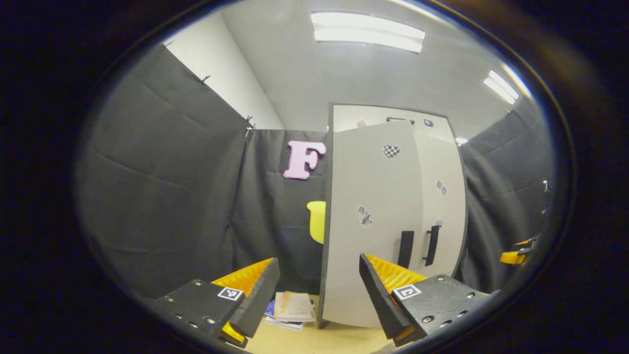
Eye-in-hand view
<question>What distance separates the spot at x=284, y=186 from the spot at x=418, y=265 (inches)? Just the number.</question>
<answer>35.5</answer>
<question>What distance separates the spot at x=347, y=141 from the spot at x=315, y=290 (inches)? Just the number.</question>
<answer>37.6</answer>
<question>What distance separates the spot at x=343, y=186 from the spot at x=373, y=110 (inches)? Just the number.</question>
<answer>16.6</answer>
